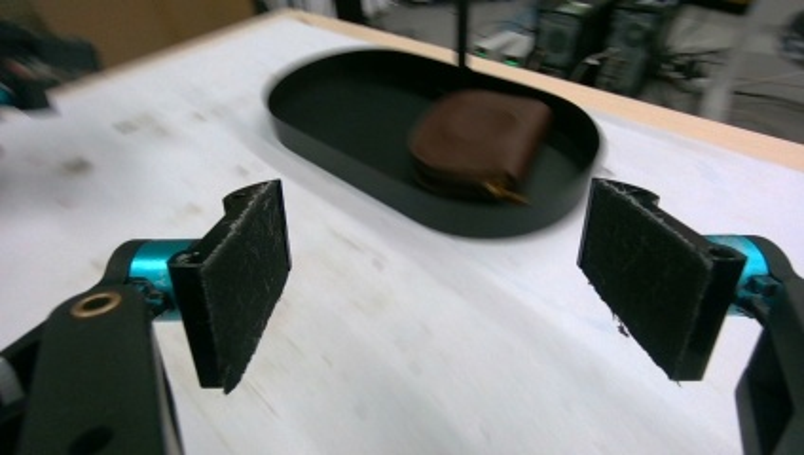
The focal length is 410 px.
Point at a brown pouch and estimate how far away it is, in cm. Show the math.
Position in the image: (478, 135)
Edges: (413, 133), (532, 154)
Span in pixels = √((532 - 413)² + (154 - 133)²) = 121 px
True span ≈ 8.4 cm
Distance from the camera = focal length × true span / span in pixels = 410 × 8.4 / 121 = 28.5 cm
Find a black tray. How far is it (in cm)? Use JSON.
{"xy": [349, 101], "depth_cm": 40.1}
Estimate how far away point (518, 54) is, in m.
1.602
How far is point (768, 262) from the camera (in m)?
0.077
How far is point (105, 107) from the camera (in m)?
0.446
